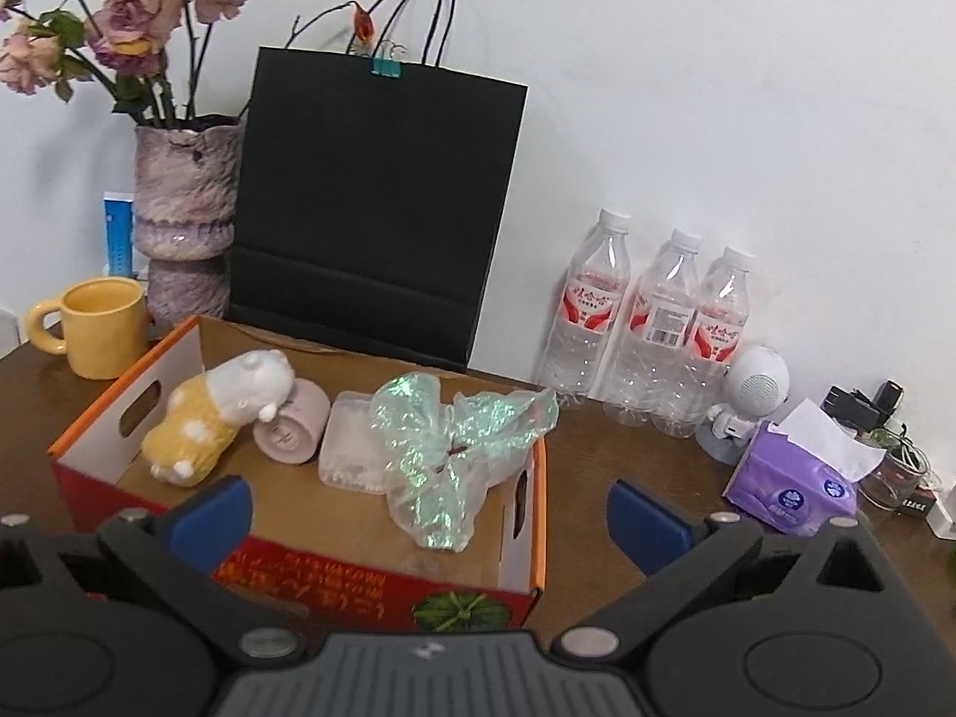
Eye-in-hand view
Operator: If the yellow mug were stacked directly on top of the pink cup, which way would the yellow mug have to shift sideways in the image: right or left?
Robot: right
Operator: Which side of centre would the yellow-and-white plush toy appear on in a copy of this photo wrongly mirrored left-to-right twice, right or left?
Robot: left
Operator: Would the pink cup appear on the left or right if this photo were shown mirrored?
Robot: right
Operator: Would the yellow-and-white plush toy be in the half of this photo touching the neighbouring image if the neighbour went on the left?
Robot: yes
Operator: Which side of centre would the purple tissue pack appear on in a copy of this photo wrongly mirrored left-to-right once, right or left?
Robot: left
Operator: If the purple tissue pack is going to bump into the yellow mug by moving sideways, it has to move which way in the picture, left or right?
Robot: left
